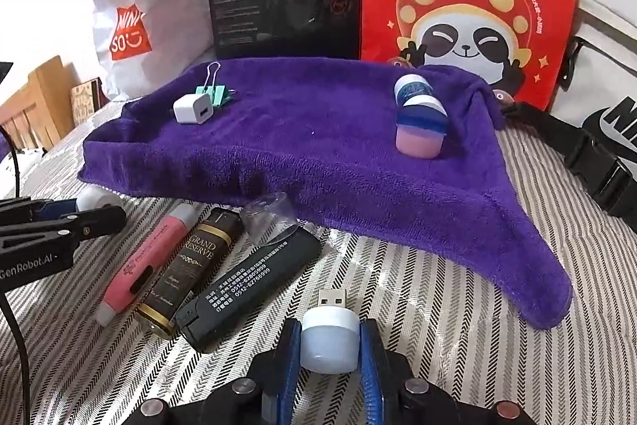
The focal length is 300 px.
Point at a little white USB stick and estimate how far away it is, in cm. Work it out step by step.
Location: (331, 327)
Endpoints: (301, 332), (359, 332)
Size in the image = 359 - 301 = 58 px
Real size ~ 2.1 cm
Distance = focal length * real size / size in the image = 300 * 2.1 / 58 = 10.9 cm
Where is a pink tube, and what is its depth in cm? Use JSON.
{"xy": [159, 245], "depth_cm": 14.9}
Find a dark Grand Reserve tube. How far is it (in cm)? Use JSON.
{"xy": [203, 249], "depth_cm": 14.8}
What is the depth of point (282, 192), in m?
0.158
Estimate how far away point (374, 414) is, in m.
0.071
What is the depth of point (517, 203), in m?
0.123
